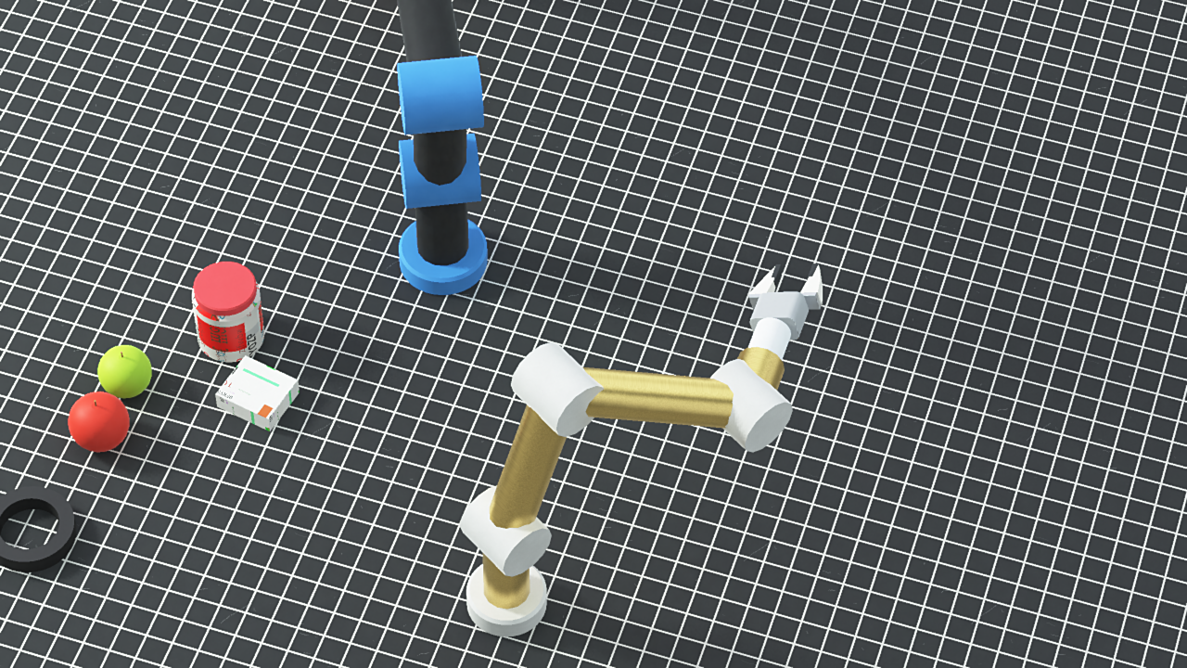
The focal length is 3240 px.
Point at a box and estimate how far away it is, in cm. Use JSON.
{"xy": [257, 393], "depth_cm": 413.3}
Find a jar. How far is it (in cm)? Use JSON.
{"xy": [227, 312], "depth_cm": 411.2}
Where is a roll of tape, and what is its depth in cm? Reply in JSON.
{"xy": [51, 547], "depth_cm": 399.3}
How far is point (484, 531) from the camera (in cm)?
382.2
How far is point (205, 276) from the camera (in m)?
4.14
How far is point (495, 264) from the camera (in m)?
4.30
